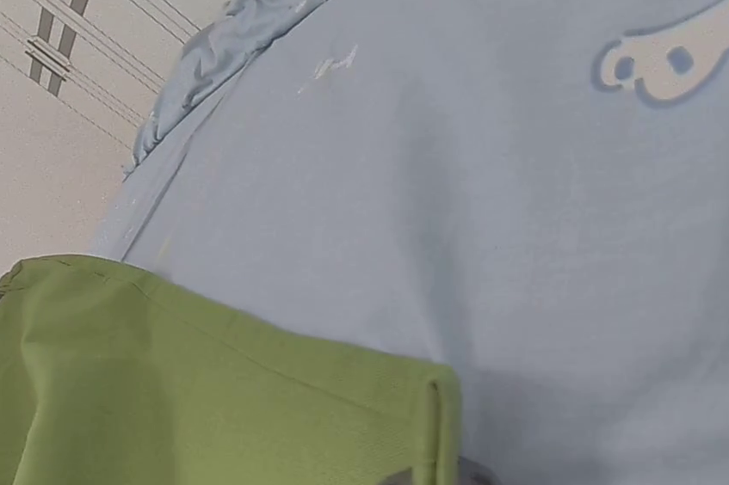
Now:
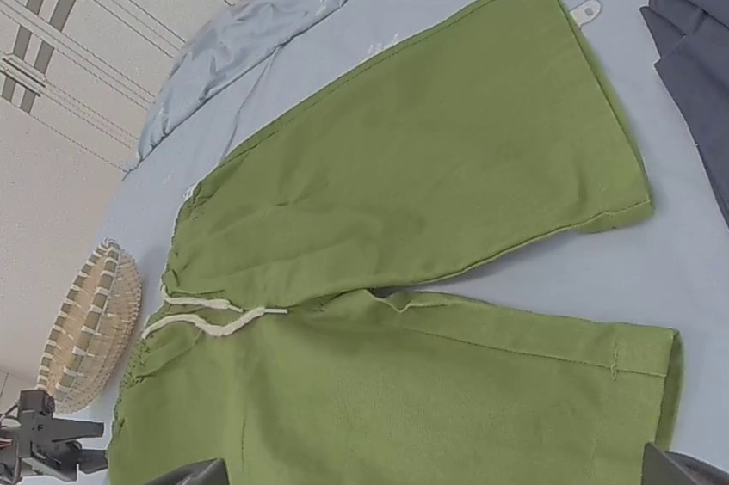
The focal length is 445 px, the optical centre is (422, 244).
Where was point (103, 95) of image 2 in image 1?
[126, 85]
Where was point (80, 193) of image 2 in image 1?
[104, 182]
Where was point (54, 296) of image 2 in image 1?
hidden
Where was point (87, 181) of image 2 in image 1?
[112, 169]
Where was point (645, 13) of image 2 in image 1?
out of view
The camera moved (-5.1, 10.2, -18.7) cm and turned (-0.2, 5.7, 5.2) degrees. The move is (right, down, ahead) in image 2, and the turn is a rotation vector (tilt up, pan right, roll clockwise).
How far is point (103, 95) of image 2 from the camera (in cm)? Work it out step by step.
Same point in image 1: (126, 85)
Lens distortion: too large to triangulate
Depth: about 167.2 cm
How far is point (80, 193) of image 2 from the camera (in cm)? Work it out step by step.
Same point in image 1: (104, 182)
Lens distortion: too large to triangulate
Depth: about 213.7 cm
